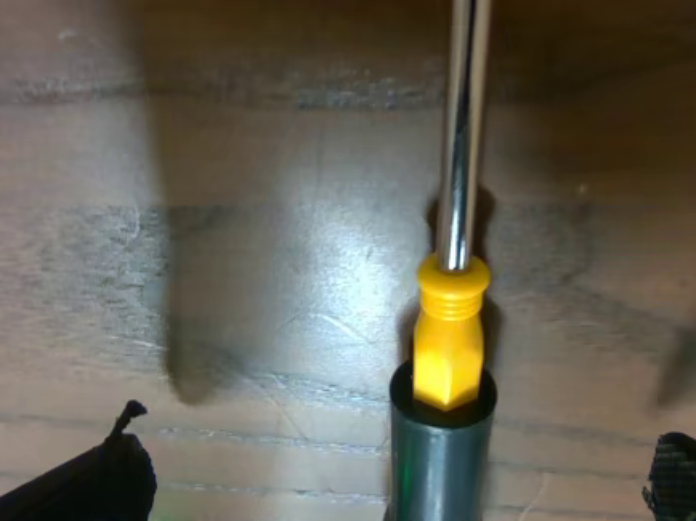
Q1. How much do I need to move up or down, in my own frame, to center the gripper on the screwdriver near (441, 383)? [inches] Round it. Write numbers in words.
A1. One inch up

